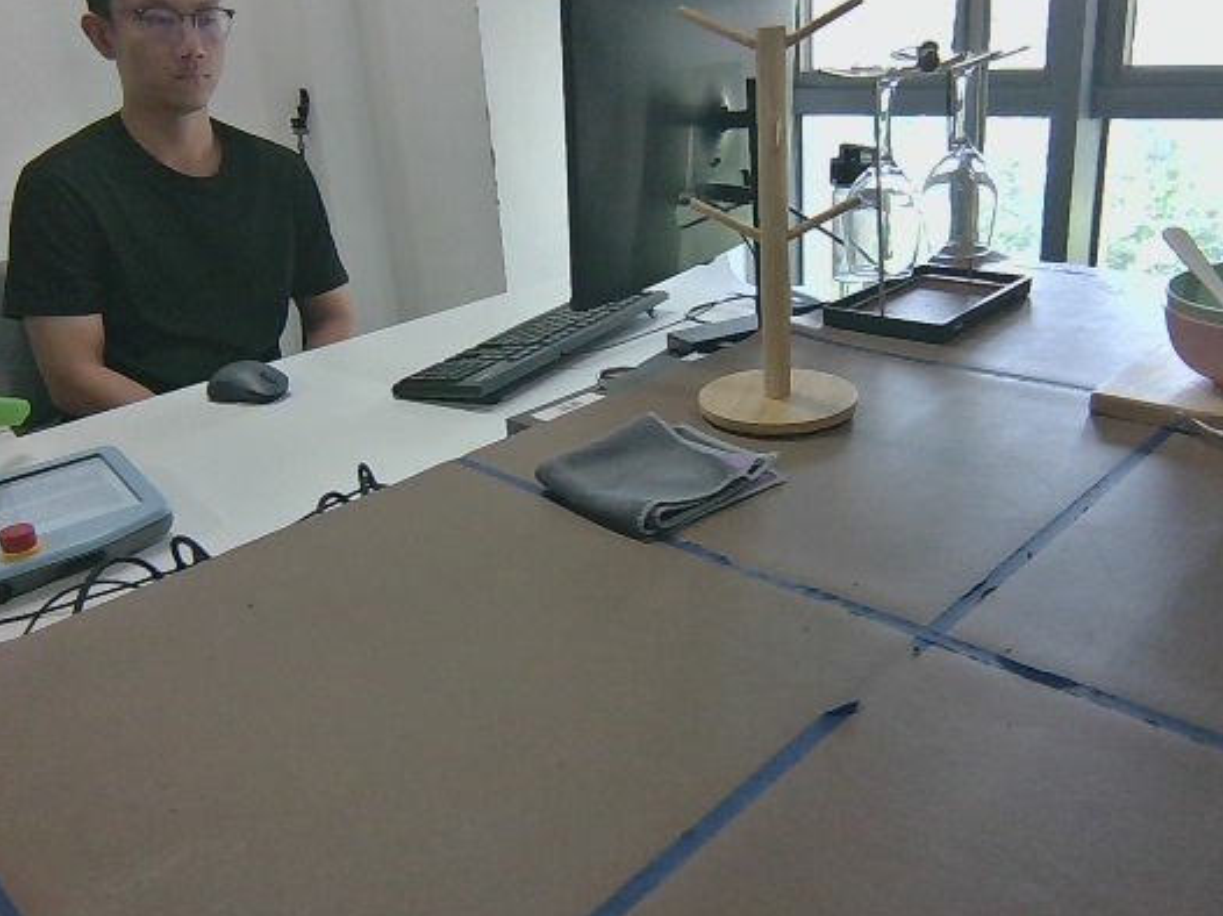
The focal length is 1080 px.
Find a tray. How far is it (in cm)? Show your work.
Pixel: (931, 303)
Endpoints: (828, 303), (1014, 303)
Span in the image = 1014 - 828 = 186 px
True span ≈ 19.2 cm
Depth = focal length × true span / span in the image = 1080 × 19.2 / 186 = 111.5 cm
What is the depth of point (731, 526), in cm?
69.5
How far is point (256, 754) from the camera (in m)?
0.508
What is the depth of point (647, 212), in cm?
114.4
